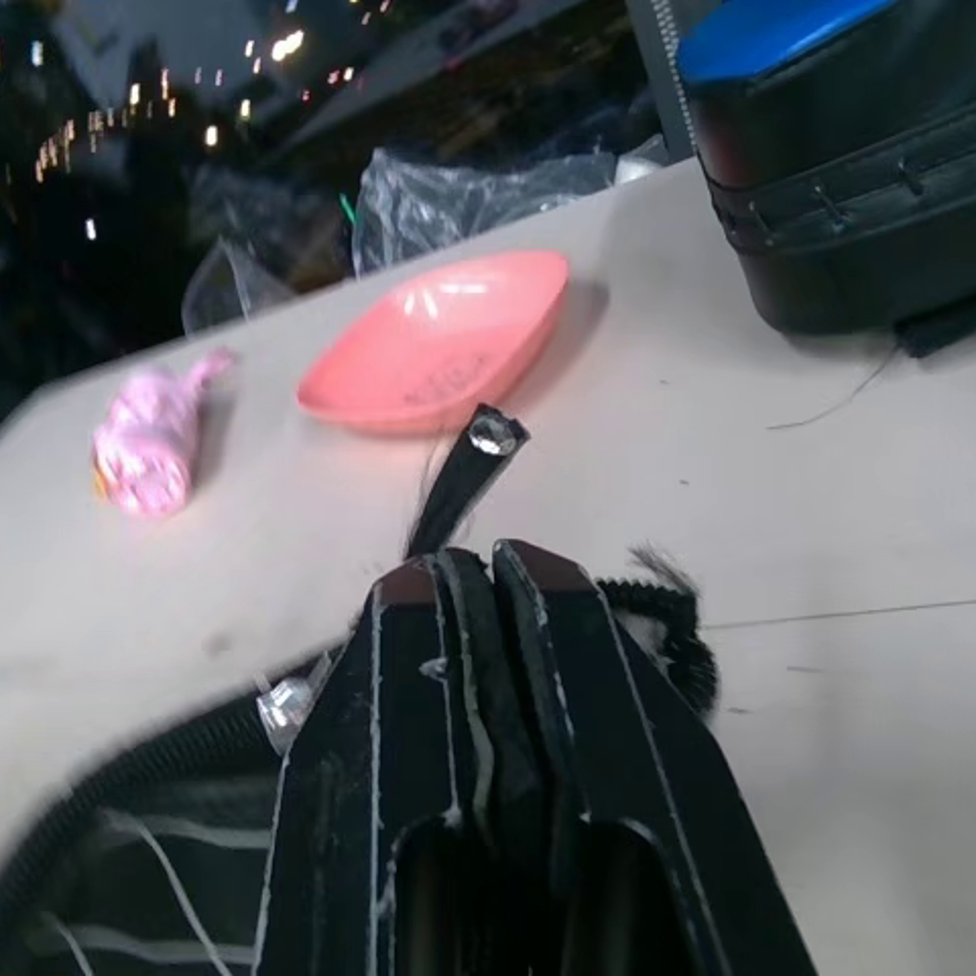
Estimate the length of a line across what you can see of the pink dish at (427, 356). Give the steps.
Physical size ~ 14.5 cm
Edges: (321, 420), (569, 271)
Size in pixels = sqrt((569 - 321)**2 + (420 - 271)**2) = 289 px
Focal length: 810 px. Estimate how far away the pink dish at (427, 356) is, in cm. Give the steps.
Distance = focal length * physical size / size in pixels = 810 * 14.5 / 289 = 40.6 cm
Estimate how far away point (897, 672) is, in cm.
20.5
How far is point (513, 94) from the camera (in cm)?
91.1
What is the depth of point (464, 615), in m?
0.076
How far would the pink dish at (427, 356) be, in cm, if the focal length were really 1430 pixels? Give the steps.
Distance = focal length * physical size / size in pixels = 1430 * 14.5 / 289 = 71.7 cm
